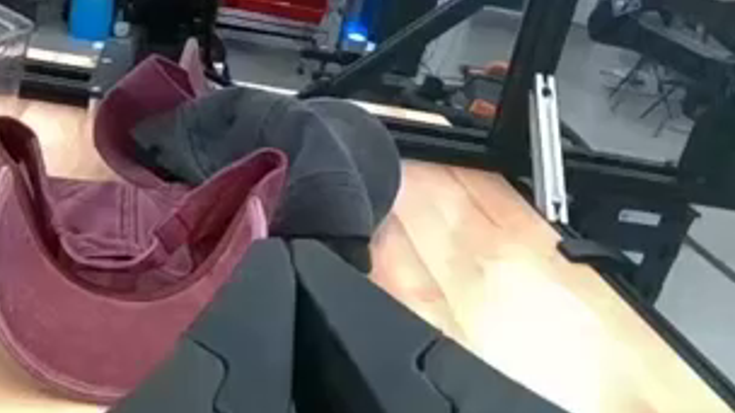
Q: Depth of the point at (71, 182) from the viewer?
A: 52.4 centimetres
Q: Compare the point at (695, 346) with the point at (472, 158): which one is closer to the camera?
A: the point at (695, 346)
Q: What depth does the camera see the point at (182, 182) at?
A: 56.3 centimetres
